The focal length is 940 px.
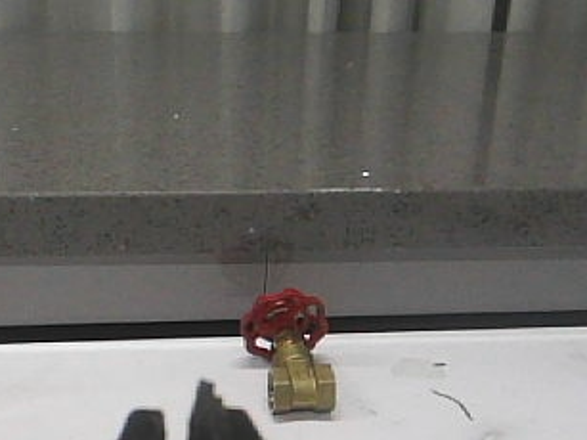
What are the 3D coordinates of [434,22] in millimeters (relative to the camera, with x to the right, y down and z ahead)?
(179, -253, 1248)

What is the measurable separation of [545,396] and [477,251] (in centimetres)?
10.1

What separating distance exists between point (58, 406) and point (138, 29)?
2.483 ft

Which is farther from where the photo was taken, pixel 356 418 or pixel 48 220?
pixel 48 220

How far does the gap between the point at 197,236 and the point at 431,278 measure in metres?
0.15

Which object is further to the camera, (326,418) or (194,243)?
(194,243)

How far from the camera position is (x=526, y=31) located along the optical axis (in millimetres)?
1261

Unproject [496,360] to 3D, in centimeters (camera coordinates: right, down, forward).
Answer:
(12.0, 8.4, 57.6)

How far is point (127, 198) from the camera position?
54.2cm

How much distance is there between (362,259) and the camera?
23.01 inches

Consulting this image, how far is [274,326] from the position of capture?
53.5 centimetres

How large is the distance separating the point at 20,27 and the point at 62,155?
1.998ft

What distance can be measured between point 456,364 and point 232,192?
0.17 m

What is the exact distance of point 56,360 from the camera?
1.766 feet

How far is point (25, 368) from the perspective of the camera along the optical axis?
1.726ft

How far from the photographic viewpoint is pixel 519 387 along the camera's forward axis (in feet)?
1.79

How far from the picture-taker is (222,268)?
0.57m

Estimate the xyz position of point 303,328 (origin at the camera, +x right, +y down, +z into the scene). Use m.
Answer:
(0.005, 0.062, 0.537)

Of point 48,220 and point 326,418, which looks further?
point 48,220

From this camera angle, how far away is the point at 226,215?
0.56m

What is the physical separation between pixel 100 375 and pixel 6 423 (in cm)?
6.9
